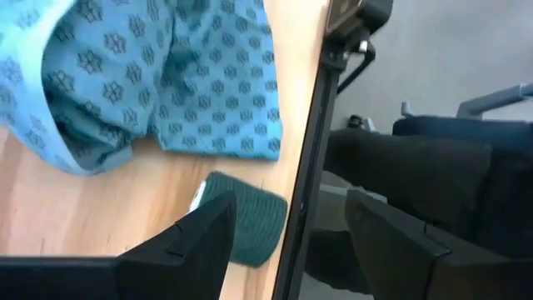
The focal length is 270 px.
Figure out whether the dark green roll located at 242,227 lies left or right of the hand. From what I can see, left.
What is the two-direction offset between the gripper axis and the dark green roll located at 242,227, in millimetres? It's 25 mm left and 37 mm down.
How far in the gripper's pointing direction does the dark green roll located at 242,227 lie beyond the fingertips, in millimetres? 33 mm in the pointing direction.
